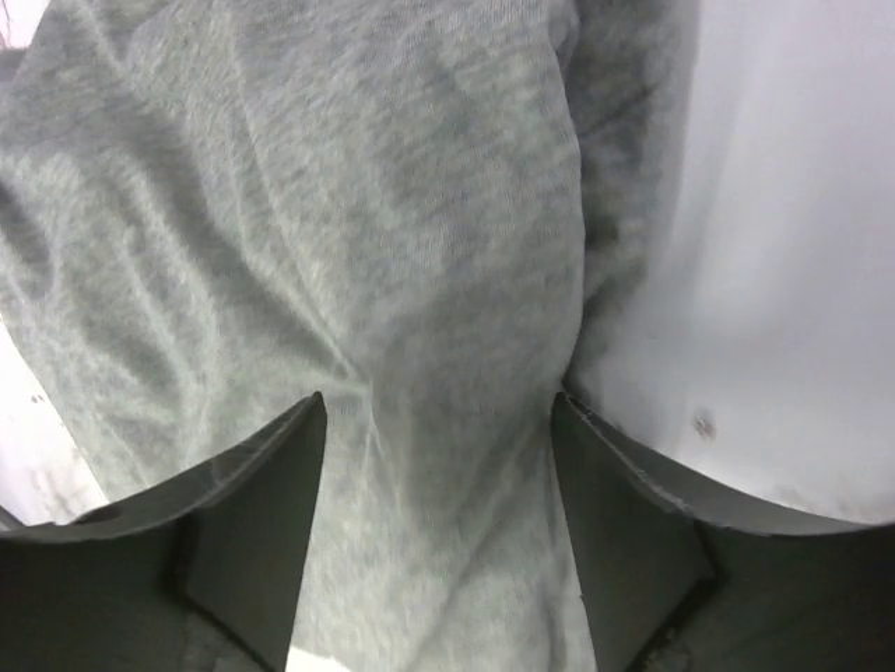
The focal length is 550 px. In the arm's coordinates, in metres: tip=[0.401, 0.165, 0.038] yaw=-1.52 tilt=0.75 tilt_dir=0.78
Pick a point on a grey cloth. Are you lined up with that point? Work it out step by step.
Grey cloth: at (374, 203)
Where the gripper would land if lowered straight down: (437, 413)
Error right in the picture ~ -0.010 m
Error up in the picture ~ 0.057 m
Picture right, in the arm's axes = (cos(yaw), sin(yaw)) = (cos(-1.52), sin(-1.52)) = (0.051, -0.999)
Picture up, in the arm's axes = (-sin(yaw), cos(yaw)) = (0.999, 0.051)
Move = error right * picture right + error up * picture up = -0.010 * (0.051, -0.999) + 0.057 * (0.999, 0.051) = (0.056, 0.013) m
New position = tip + move = (0.401, 0.165) + (0.056, 0.013) = (0.457, 0.178) m
Distance to move = sqrt(0.056**2 + 0.013**2) = 0.057 m
Lined up (within 0.02 m)? 0.057 >= 0.02, so no
